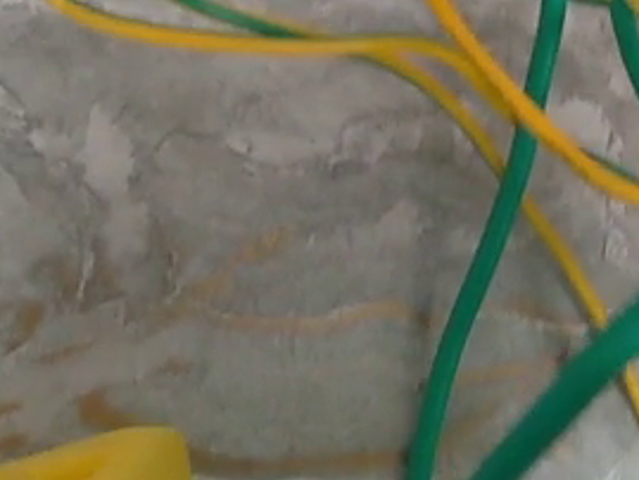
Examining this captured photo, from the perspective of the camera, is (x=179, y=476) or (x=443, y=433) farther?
(x=443, y=433)

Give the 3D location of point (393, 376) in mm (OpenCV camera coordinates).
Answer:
(9, 17, 117)

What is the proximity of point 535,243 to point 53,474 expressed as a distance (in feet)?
0.214

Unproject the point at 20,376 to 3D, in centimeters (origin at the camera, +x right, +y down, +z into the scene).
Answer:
(-3.2, 1.4, 10.6)

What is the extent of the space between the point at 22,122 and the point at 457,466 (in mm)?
66

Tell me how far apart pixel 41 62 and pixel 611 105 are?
0.073m

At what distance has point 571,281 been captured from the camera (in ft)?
0.404

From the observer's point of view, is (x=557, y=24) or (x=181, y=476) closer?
(x=181, y=476)

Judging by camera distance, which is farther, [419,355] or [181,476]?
[419,355]

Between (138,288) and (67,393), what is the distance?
0.043ft

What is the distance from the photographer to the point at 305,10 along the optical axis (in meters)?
0.113

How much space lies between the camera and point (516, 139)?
0.394 ft

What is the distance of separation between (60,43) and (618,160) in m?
0.073

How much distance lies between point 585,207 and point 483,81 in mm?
22

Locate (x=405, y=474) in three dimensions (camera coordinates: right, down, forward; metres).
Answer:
(0.011, 0.028, 0.118)

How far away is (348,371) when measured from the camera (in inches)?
4.54

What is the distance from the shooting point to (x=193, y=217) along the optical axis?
110 mm

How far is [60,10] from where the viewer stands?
0.106 m

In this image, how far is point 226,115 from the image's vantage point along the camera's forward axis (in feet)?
0.363

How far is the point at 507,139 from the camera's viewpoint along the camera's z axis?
4.72 inches

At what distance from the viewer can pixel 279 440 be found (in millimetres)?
113
